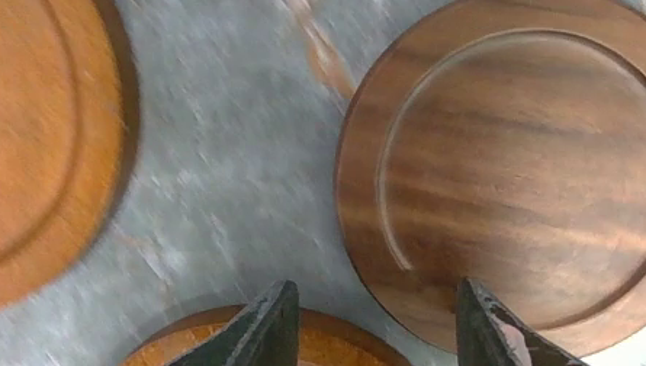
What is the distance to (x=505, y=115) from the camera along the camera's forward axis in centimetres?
13.9

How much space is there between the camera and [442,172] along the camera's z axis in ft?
0.47

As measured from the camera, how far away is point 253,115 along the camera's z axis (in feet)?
0.51

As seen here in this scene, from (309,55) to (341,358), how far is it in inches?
2.86

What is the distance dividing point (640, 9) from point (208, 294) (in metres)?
0.12

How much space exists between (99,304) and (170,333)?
0.075ft

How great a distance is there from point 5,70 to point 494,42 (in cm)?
11.2

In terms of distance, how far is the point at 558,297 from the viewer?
0.14m

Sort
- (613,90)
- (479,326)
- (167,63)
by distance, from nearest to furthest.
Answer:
1. (479,326)
2. (613,90)
3. (167,63)

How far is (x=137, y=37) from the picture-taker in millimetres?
156

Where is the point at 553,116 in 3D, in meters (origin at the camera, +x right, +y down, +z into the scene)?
(0.052, -0.015, 0.137)

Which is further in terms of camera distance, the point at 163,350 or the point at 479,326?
the point at 163,350

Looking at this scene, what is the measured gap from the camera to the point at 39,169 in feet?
0.52

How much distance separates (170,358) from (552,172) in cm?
10.3

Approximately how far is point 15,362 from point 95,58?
0.09m

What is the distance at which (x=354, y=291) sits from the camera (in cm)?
15.8

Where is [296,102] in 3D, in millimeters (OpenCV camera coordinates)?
(-6, -19, 152)

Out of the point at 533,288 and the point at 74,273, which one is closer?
the point at 533,288

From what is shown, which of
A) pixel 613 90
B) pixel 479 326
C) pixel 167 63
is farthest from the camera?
pixel 167 63

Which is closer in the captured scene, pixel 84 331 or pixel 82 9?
pixel 82 9

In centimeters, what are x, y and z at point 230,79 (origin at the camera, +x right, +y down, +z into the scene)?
(-2.2, -2.5, 15.4)

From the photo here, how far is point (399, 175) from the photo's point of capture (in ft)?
0.47

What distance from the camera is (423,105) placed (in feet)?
0.46
